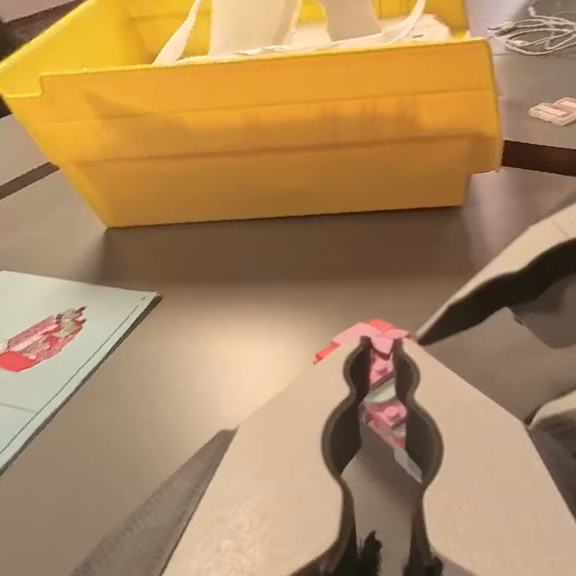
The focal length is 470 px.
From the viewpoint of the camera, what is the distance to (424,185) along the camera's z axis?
1.065ft

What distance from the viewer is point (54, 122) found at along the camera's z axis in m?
0.34

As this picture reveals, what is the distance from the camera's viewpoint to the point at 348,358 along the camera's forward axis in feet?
0.39

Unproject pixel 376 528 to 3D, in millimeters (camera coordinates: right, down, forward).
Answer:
(35, 94, 165)

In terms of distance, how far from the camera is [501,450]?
0.258ft

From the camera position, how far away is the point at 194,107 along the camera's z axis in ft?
1.04

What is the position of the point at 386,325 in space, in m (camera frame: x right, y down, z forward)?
(0.043, 0.016, 0.193)

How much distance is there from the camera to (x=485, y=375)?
21.3 centimetres

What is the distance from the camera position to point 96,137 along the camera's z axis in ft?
1.13

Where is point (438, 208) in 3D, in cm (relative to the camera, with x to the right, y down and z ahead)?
(11.3, -5.5, 34.2)

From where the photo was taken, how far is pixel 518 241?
0.578 feet

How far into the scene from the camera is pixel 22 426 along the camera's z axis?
0.25 metres
